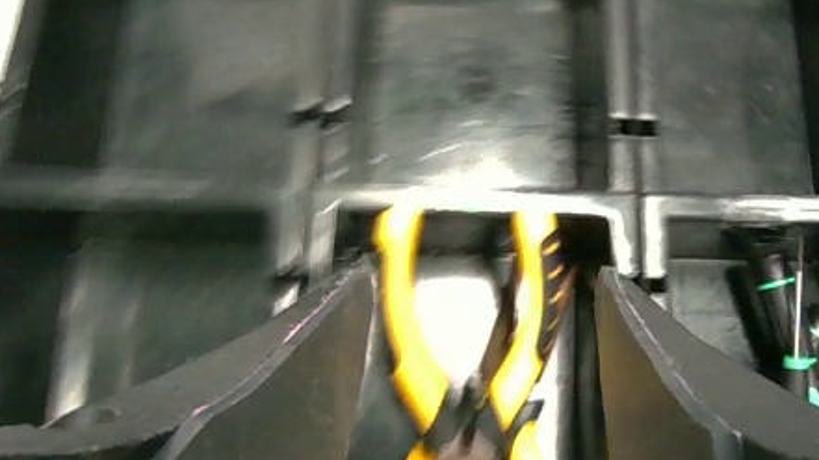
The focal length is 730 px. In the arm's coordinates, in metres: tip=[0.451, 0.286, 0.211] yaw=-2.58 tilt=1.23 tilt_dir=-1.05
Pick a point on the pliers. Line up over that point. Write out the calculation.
Pliers: at (502, 412)
Where the gripper would land: (454, 370)
Gap right in the image ~ 0.018 m
Gap up in the image ~ -0.016 m
Image right, in the arm's axes = (cos(yaw), sin(yaw)) = (cos(-2.58), sin(-2.58)) = (-0.846, -0.533)
Image up, in the arm's axes = (-sin(yaw), cos(yaw)) = (0.533, -0.846)
Move = gap right * image right + gap up * image up = 0.018 * (-0.846, -0.533) + (-0.016) * (0.533, -0.846) = (-0.024, 0.004) m
New position = tip + move = (0.451, 0.286) + (-0.024, 0.004) = (0.427, 0.290) m
Distance to move = sqrt((-0.024)**2 + 0.004**2) = 0.024 m
Lined up before the move (within 0.02 m)? 0.024 >= 0.02, so no
